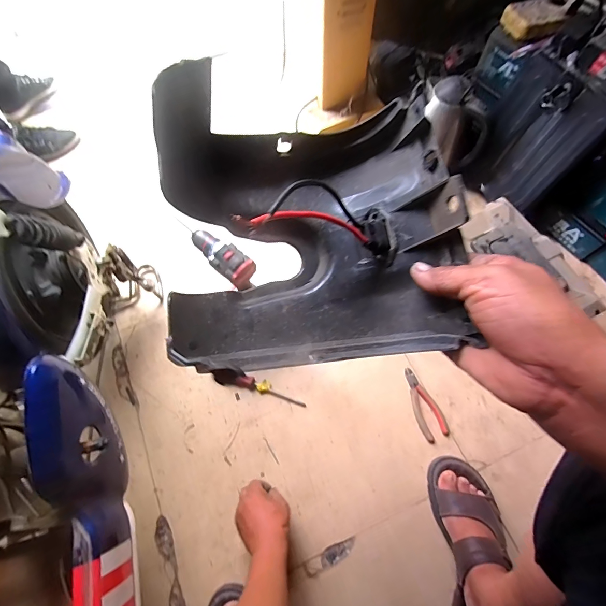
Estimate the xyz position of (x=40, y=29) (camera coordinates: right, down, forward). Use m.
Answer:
(-1.147, -1.194, 1.514)

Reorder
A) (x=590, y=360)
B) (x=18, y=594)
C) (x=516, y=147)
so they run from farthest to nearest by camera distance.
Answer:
(x=516, y=147), (x=18, y=594), (x=590, y=360)

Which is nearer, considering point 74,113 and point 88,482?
point 88,482

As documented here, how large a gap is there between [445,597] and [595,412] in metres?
0.668

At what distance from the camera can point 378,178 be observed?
1.046 feet

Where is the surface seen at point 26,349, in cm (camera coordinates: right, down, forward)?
(-40.7, 6.9, 50.9)

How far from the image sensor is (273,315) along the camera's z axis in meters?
0.303

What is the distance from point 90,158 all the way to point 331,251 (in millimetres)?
1143

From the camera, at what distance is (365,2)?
829mm

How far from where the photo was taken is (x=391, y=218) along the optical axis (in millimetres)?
302

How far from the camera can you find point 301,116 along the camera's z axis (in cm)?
106.1

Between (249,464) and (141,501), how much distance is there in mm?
224

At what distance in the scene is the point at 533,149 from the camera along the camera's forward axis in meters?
0.786

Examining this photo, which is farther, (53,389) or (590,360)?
(53,389)

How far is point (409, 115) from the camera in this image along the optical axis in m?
0.291

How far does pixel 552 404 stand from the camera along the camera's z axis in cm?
20.2

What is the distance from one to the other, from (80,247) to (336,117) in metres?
0.792

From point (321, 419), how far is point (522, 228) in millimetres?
614

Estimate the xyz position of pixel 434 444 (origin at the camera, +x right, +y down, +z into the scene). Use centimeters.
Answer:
(27.3, 29.5, 72.1)

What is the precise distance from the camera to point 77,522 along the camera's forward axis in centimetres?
42.3

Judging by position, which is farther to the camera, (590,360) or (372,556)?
(372,556)

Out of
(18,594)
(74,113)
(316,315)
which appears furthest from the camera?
(74,113)

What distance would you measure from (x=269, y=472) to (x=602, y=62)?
1.053 m
